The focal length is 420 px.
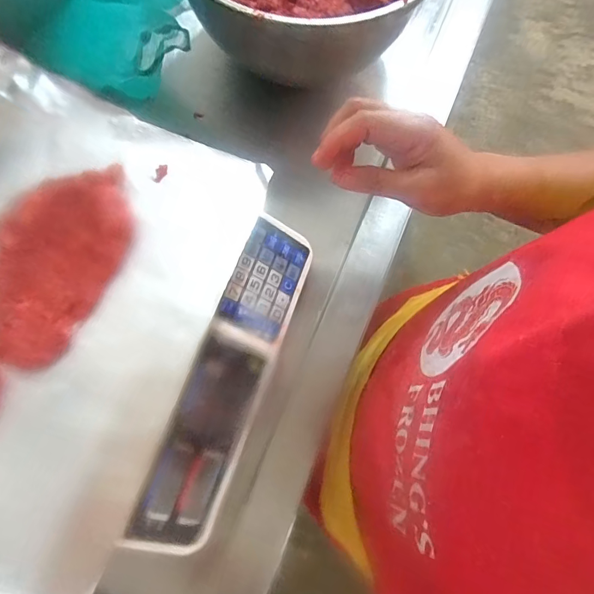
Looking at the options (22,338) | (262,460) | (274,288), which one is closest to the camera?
(22,338)

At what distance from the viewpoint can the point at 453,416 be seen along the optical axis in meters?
0.22

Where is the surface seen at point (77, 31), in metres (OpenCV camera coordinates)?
(-0.257, -0.309, 0.494)

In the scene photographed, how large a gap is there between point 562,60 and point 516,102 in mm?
270

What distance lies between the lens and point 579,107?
154.3 cm

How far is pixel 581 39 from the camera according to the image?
1634 millimetres

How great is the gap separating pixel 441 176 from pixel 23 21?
49.4cm

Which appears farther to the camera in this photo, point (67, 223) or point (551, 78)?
point (551, 78)

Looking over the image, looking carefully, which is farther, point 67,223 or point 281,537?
point 281,537

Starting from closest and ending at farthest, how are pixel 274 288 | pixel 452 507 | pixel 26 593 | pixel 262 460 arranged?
pixel 452 507
pixel 26 593
pixel 274 288
pixel 262 460

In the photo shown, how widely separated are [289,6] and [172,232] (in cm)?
29.1

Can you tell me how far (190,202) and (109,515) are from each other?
280mm

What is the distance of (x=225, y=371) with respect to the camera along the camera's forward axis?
0.39 m

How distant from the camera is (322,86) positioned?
52.7cm

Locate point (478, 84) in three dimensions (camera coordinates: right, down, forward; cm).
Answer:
(65.0, -76.0, 155.2)

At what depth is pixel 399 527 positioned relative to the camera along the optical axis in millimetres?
259

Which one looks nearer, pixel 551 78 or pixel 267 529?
pixel 267 529

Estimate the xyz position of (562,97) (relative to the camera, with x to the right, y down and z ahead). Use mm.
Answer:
(953, -716, 1561)

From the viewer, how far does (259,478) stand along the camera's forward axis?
0.60 metres

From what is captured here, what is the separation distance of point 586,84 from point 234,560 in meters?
1.90

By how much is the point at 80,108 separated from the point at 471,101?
1485 mm

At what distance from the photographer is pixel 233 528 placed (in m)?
0.55

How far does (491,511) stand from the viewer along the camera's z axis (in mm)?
184
